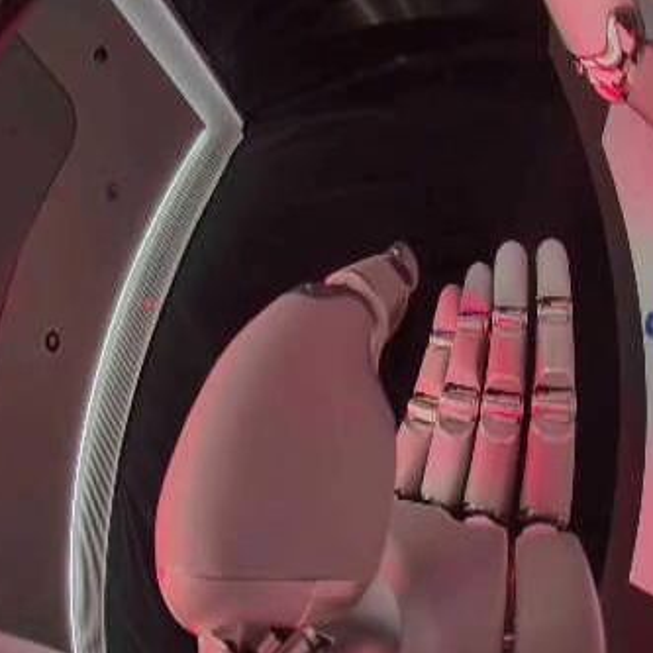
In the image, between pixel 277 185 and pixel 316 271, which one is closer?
pixel 316 271

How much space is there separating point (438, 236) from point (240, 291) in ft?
2.098

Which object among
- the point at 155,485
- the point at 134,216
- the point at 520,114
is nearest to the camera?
the point at 520,114

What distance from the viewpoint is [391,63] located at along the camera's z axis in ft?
3.200

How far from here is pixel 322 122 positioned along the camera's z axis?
106.8 cm

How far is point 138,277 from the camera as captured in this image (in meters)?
1.017

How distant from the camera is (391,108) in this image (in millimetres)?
903

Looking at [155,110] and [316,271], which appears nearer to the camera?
[316,271]

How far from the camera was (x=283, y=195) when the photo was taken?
0.985m

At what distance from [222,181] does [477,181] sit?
3.847 ft

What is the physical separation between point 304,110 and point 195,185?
0.606m

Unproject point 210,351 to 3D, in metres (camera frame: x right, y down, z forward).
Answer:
(-0.390, 0.064, 0.865)

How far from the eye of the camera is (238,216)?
106.7 centimetres

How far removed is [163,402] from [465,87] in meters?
1.464

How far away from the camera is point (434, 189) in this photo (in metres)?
0.690

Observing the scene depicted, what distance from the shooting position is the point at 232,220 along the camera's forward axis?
1.075 m

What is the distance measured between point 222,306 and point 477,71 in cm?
121.2

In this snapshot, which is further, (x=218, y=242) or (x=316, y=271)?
(x=218, y=242)

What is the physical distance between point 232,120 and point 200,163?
301 mm

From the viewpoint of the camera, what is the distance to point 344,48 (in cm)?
100.3

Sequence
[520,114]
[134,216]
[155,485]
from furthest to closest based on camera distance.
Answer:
[134,216]
[155,485]
[520,114]

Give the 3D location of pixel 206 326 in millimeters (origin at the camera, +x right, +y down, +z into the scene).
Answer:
(-426, -3, 914)

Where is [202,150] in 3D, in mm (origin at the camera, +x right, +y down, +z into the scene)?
(-655, -725, 1221)
